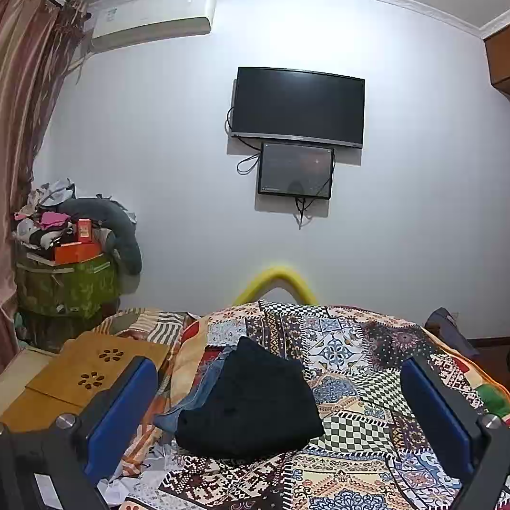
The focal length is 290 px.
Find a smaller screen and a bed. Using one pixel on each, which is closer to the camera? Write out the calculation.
Smaller screen: at (296, 170), depth ≈ 149.4 cm
Bed: at (372, 492), depth ≈ 31.0 cm
Depths: 31.0 < 149.4
Closer to the camera: bed
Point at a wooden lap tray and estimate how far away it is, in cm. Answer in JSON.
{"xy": [86, 373], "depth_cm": 63.5}
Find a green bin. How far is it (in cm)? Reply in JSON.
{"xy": [67, 288], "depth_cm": 121.3}
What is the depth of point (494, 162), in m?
1.534
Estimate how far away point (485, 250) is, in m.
1.709
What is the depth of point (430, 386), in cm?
8.6
